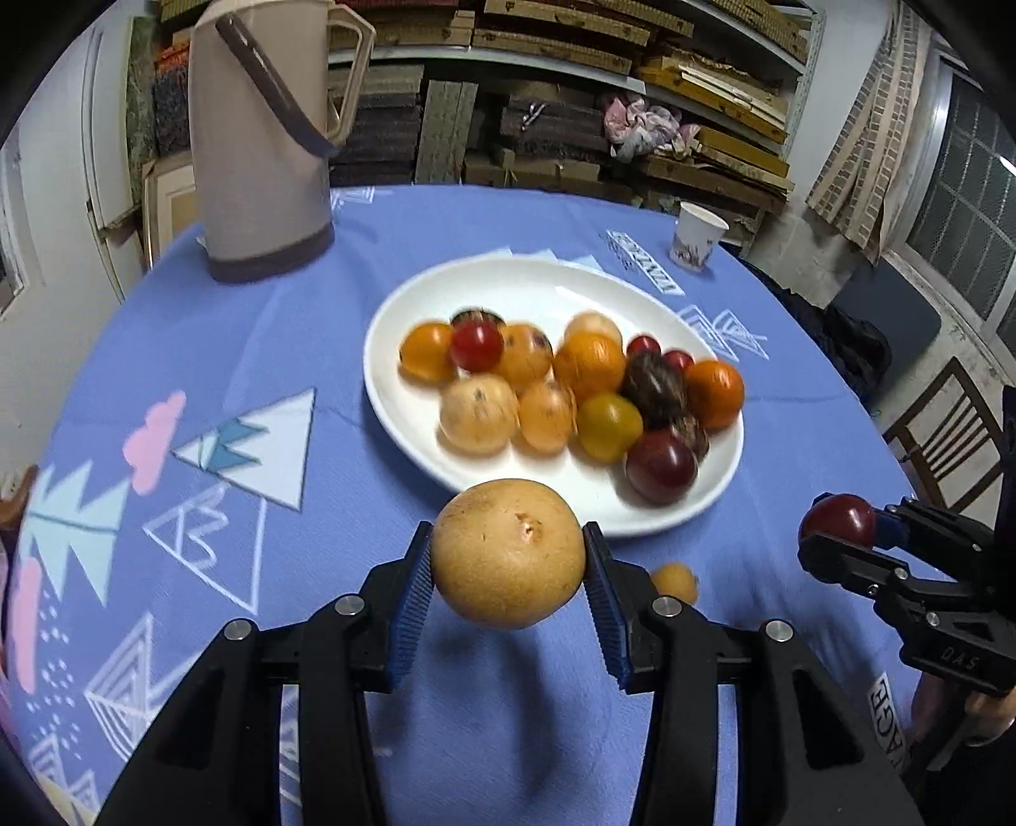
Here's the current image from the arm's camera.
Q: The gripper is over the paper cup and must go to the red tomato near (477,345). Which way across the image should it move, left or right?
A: Left.
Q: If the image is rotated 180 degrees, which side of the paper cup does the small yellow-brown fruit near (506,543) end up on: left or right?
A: Right.
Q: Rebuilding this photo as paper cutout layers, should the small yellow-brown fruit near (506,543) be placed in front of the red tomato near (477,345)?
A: Yes.
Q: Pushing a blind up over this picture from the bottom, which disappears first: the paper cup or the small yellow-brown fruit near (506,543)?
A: The small yellow-brown fruit.
